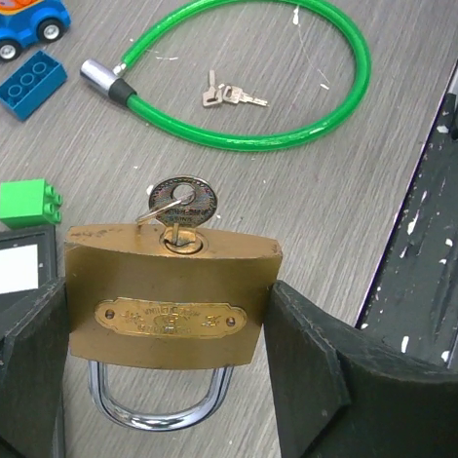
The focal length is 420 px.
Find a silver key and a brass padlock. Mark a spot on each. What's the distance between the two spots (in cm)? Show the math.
Silver key: pixel (234, 95), depth ≈ 38.2 cm
Brass padlock: pixel (171, 282), depth ≈ 12.7 cm
Difference across the image ≈ 15.2 cm
Depth difference = 38.2 − 12.7 = 25.5 cm
Distance = √(difference across the image² + depth difference²) = √(15.2² + 25.5²) = 29.7 cm
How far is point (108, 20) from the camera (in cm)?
43.4
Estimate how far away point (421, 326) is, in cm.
30.1
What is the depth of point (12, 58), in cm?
42.7
